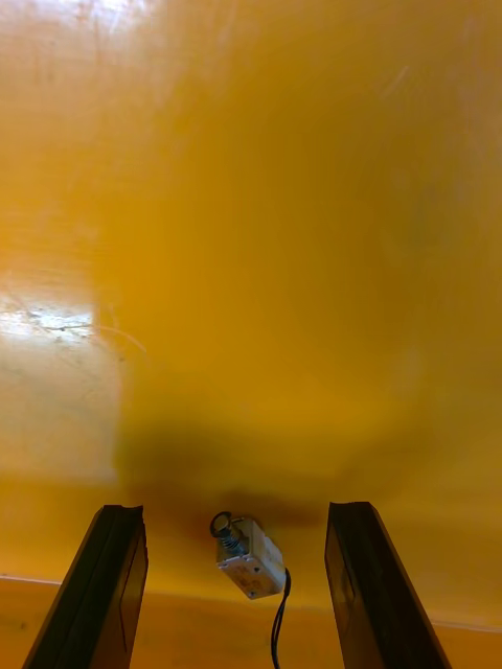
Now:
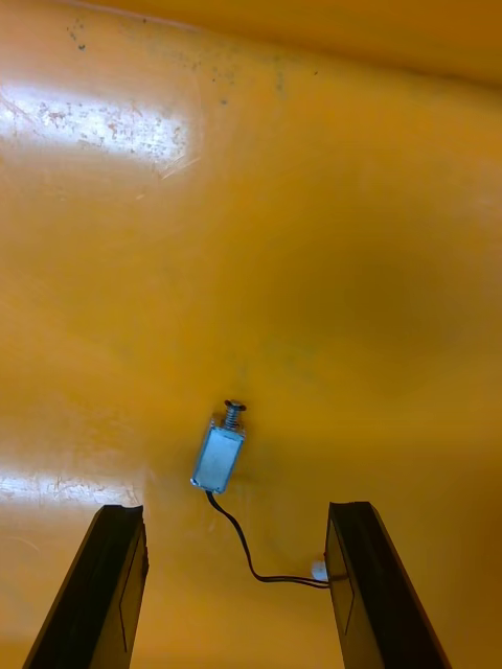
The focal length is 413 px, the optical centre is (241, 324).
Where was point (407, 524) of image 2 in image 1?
out of view
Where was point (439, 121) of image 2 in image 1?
out of view
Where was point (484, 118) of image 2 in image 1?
out of view
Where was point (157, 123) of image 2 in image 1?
out of view
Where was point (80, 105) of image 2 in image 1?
out of view
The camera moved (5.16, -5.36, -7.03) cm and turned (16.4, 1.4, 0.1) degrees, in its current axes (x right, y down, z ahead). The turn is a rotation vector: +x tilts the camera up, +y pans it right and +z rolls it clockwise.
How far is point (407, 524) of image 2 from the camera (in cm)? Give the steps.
Same point in image 1: out of view, so can't triangulate
Depth by eye: about 14.3 cm
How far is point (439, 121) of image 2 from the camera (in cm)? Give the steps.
Same point in image 1: out of view, so can't triangulate
Depth by eye: about 11.0 cm
